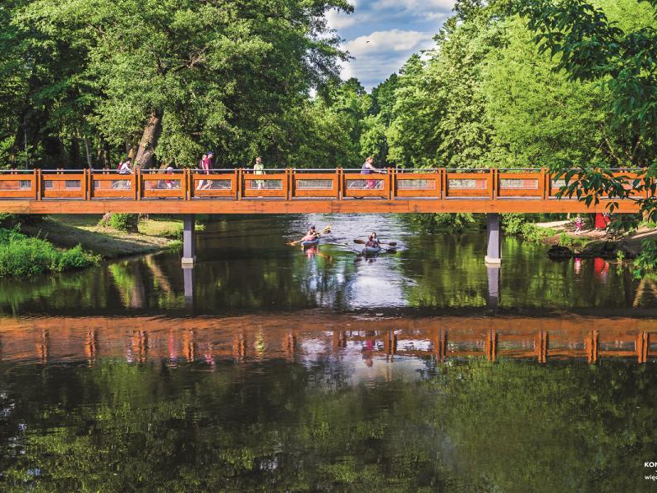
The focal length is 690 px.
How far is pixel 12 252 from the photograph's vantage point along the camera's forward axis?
2679 centimetres

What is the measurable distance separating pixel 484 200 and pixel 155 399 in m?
18.1

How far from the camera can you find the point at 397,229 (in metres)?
47.4

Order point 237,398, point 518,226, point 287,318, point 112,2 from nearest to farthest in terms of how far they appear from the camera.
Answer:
point 237,398 → point 287,318 → point 112,2 → point 518,226

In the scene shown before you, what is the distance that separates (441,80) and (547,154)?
1301 cm

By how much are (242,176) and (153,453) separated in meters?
18.5

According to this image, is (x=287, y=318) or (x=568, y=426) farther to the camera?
(x=287, y=318)

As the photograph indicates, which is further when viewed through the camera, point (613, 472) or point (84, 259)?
point (84, 259)

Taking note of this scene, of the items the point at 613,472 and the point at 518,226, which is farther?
the point at 518,226

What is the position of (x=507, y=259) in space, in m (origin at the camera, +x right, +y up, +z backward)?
(8.25, -0.59, -32.01)

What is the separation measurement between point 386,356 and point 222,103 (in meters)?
22.4

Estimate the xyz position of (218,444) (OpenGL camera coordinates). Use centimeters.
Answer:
(-164, -294, -1029)

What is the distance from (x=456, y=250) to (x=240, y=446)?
26.5 metres

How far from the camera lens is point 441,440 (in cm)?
1045

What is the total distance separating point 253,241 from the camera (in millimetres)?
40370

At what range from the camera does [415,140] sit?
49.6m

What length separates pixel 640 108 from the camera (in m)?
7.68

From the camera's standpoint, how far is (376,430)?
1085 centimetres

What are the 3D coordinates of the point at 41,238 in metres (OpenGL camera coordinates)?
(-12.61, 0.34, -30.58)

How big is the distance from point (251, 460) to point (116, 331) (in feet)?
30.7

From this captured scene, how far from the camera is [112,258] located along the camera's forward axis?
32.3 meters

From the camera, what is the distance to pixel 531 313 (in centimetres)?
1993

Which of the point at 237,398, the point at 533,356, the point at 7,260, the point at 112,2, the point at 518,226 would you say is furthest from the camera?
the point at 518,226
